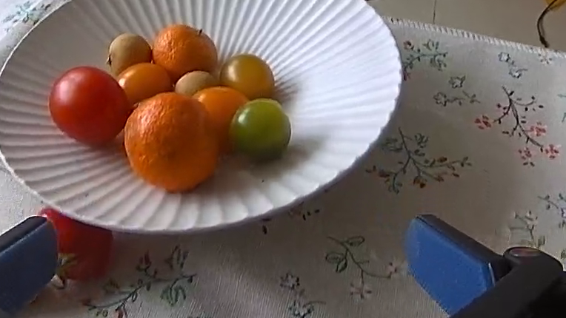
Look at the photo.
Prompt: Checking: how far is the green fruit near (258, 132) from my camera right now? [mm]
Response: 237 mm

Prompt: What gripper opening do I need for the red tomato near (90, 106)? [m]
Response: 0.039 m

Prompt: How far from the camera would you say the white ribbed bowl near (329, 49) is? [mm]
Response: 298 mm

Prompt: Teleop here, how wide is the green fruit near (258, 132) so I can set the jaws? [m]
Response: 0.027 m

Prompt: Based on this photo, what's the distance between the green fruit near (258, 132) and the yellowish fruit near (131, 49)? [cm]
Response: 9.9 cm

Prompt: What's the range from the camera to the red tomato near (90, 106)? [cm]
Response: 24.7 cm

